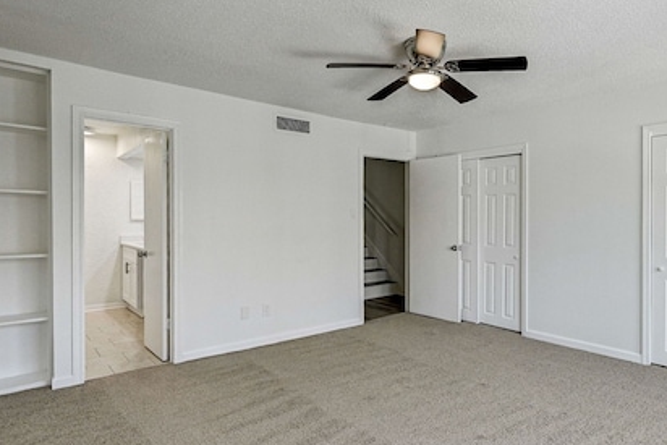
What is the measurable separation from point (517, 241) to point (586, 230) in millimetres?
768

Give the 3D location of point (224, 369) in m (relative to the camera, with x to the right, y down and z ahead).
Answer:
(-0.85, 1.20, 3.81)

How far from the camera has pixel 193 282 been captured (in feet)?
13.7

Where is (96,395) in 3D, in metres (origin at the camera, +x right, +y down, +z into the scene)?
(-1.61, 1.21, 3.39)

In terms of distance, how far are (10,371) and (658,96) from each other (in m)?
5.46

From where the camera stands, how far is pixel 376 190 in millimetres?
7415

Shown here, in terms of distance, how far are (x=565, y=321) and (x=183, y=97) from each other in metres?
4.03

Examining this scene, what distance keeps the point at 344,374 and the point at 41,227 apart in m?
2.59

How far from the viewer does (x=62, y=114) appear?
3.61 m

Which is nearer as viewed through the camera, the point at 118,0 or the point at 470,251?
the point at 118,0

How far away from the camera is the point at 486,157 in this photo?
15.7 ft

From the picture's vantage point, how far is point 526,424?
2.51 meters

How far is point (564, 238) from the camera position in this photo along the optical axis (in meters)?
4.02

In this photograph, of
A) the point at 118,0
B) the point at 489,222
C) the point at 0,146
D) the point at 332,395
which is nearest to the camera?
the point at 118,0

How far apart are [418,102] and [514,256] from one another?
1.89m

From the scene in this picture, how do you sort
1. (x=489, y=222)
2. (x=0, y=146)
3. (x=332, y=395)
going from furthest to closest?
(x=489, y=222)
(x=0, y=146)
(x=332, y=395)

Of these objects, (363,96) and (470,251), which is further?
(470,251)

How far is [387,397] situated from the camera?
304 cm

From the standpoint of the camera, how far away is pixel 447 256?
205 inches

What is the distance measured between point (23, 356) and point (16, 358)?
0.04 meters

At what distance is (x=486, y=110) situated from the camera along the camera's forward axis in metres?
4.51

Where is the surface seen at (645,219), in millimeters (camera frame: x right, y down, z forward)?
(2622, -29, 3423)

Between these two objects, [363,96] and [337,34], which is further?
[363,96]
